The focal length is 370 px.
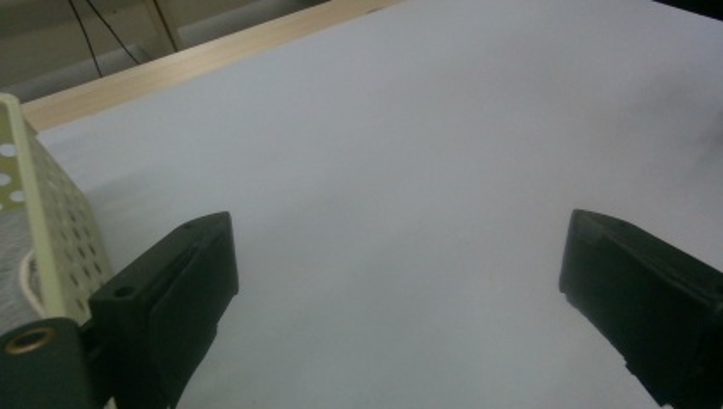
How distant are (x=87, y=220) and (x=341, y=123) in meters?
0.20

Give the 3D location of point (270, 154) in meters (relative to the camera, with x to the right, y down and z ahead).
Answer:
(-0.073, -0.040, 0.295)

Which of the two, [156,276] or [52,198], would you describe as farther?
[52,198]

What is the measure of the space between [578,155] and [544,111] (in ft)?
0.19

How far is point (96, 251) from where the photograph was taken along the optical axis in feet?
0.71

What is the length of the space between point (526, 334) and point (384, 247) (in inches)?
3.72

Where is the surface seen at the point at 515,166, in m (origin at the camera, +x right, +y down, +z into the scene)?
(0.117, -0.029, 0.282)

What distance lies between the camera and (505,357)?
0.638 ft

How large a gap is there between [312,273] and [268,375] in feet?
0.20

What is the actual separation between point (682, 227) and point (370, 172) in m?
0.21

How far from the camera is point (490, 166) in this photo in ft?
0.93

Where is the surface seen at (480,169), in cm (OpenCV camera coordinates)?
(9.0, -2.7, 28.1)

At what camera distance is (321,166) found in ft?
0.94

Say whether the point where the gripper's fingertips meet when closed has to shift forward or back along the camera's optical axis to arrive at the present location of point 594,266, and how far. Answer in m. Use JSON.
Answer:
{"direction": "back", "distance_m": 0.030}

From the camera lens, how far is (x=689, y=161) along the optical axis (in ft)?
0.93

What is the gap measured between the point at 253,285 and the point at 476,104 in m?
0.24

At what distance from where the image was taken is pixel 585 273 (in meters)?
0.09

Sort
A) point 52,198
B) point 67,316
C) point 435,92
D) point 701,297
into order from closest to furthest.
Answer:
point 701,297 → point 67,316 → point 52,198 → point 435,92

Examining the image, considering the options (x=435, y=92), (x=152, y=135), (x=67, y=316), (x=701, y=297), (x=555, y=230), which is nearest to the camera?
(x=701, y=297)

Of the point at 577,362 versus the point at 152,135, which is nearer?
the point at 577,362

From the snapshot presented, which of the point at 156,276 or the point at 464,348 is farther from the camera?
the point at 464,348

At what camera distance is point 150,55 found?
1.32m

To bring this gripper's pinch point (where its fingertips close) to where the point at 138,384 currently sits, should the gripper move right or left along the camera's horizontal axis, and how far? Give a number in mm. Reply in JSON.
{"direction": "left", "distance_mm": 47}

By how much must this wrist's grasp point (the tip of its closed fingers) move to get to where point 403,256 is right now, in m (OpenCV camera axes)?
(0.017, 0.025, 0.121)

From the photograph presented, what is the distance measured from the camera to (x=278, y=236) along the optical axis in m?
0.24

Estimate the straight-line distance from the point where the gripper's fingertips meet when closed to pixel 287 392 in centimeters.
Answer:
12.3

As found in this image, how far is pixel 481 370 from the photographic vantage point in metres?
0.19
